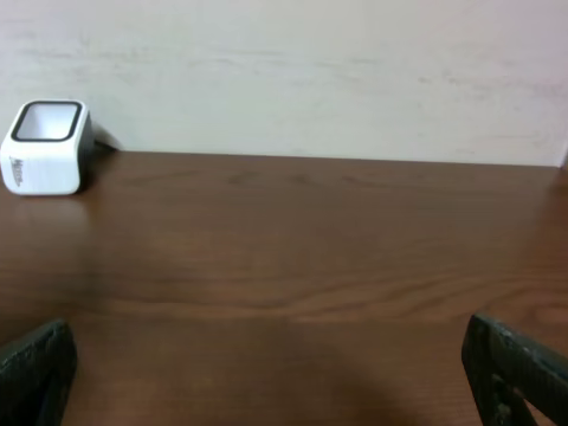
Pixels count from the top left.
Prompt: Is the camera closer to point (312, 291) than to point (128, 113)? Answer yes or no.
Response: yes

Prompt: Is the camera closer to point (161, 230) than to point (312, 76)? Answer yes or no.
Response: yes

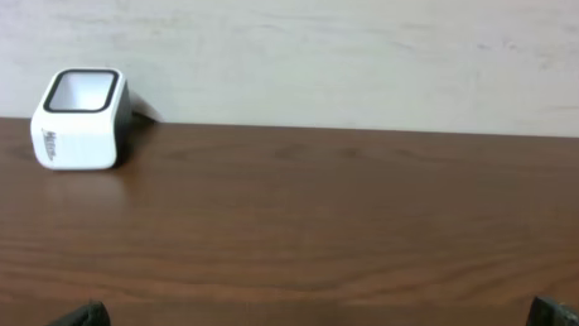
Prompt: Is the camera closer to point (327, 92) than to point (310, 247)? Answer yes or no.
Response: no

